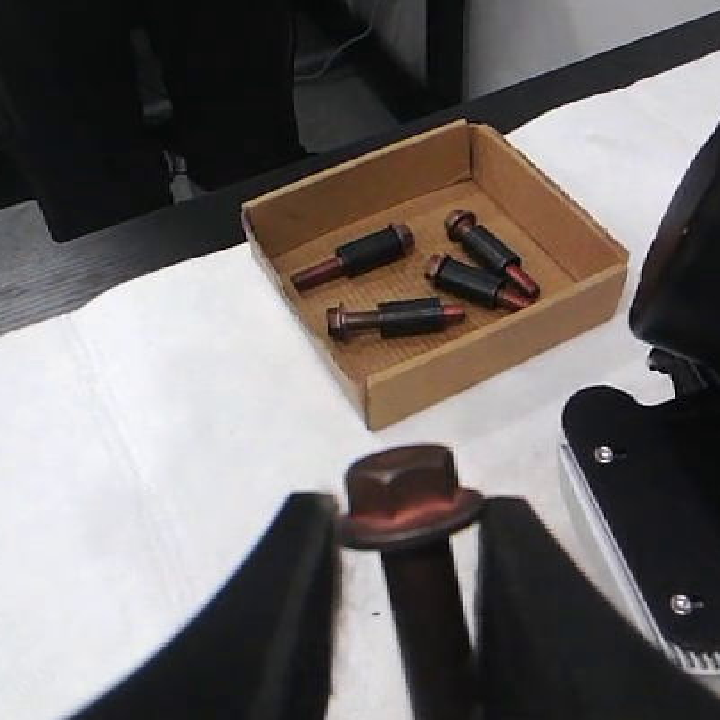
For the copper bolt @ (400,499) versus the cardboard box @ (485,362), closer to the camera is the copper bolt.
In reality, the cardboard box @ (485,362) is 16 centimeters wide.
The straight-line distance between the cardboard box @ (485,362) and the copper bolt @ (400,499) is 32 centimeters.
